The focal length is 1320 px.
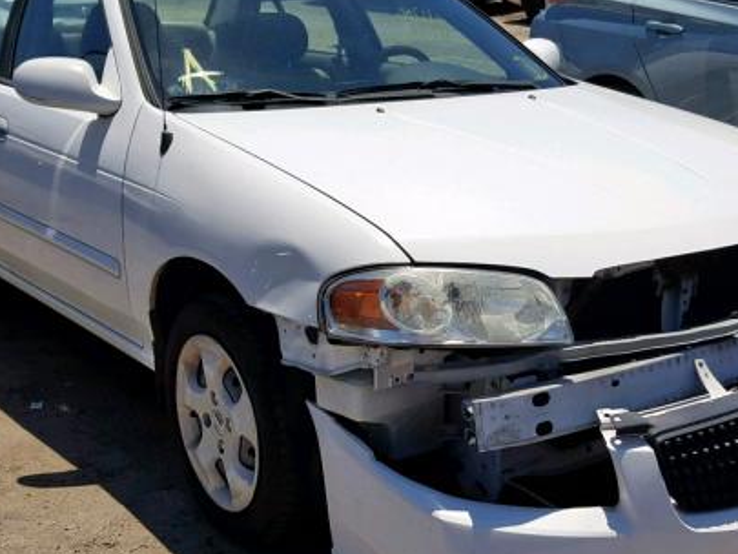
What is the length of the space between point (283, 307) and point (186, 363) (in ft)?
2.19

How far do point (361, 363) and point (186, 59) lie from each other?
1569 mm

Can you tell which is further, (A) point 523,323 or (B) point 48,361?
(B) point 48,361

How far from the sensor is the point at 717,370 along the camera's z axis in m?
3.14

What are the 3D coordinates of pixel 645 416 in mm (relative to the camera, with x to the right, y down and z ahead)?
(620, 312, 2934)

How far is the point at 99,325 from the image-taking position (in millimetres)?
4424

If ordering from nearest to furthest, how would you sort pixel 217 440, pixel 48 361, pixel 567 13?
1. pixel 217 440
2. pixel 48 361
3. pixel 567 13

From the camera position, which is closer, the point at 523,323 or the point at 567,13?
the point at 523,323

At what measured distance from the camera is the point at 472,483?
3030mm

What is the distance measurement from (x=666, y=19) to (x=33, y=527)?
4602 millimetres

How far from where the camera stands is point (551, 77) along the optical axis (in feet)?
15.4

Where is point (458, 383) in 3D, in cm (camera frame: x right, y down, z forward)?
(21, 25, 304)

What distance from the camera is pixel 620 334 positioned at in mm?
3218

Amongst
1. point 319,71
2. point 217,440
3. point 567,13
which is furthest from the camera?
point 567,13

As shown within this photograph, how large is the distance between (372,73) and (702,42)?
307cm

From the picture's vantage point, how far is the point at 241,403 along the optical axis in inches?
137

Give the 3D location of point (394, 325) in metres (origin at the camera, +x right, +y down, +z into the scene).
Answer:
(0.06, 0.11, 2.96)

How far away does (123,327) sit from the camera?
4.22 m

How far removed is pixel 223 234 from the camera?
11.3 ft

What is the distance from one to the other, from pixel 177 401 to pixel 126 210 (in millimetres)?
590

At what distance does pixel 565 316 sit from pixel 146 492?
170 centimetres

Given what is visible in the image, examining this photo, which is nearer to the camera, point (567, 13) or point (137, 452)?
point (137, 452)

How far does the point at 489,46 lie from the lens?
4.76m
